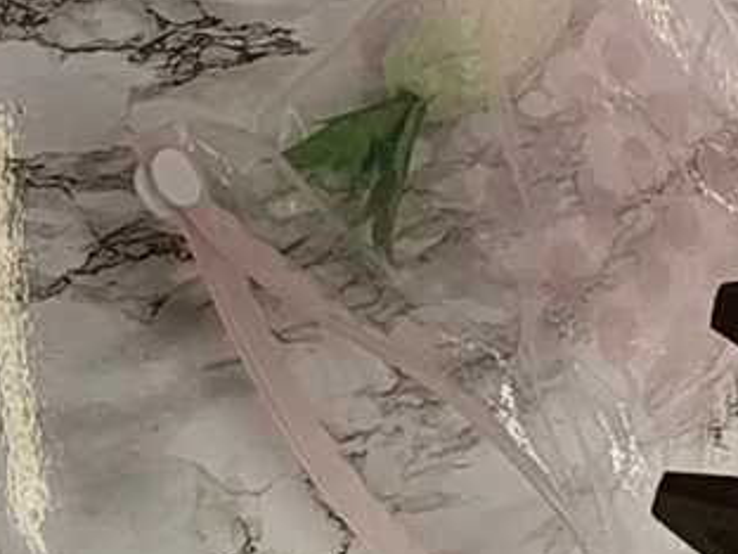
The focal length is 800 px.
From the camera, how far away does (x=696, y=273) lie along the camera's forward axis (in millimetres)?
385

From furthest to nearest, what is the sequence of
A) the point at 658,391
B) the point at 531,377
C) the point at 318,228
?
the point at 658,391 → the point at 531,377 → the point at 318,228

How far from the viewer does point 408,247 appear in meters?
0.30

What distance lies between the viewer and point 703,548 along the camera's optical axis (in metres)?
0.17

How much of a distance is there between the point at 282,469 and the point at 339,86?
0.14 meters

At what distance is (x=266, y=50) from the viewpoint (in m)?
0.28

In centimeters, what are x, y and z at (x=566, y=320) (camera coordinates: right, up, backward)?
(8.3, -1.9, -33.1)

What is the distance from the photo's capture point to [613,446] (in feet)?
1.09

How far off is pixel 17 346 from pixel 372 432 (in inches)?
4.81

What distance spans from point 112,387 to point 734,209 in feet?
1.13

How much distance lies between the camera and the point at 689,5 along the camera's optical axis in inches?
17.35

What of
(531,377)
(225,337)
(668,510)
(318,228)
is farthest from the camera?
(531,377)

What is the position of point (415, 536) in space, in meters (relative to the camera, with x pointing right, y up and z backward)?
(0.017, -0.092, -0.275)

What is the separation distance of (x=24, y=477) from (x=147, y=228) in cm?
8.7

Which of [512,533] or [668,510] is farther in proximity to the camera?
[512,533]

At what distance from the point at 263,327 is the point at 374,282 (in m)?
0.05

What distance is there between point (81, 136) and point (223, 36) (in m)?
0.07

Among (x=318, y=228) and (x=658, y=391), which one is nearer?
(x=318, y=228)

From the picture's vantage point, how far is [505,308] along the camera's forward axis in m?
0.32

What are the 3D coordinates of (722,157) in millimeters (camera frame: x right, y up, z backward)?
(201, 64, -419)

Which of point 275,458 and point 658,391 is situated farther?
point 658,391

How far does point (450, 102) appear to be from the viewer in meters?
0.28

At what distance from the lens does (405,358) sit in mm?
287
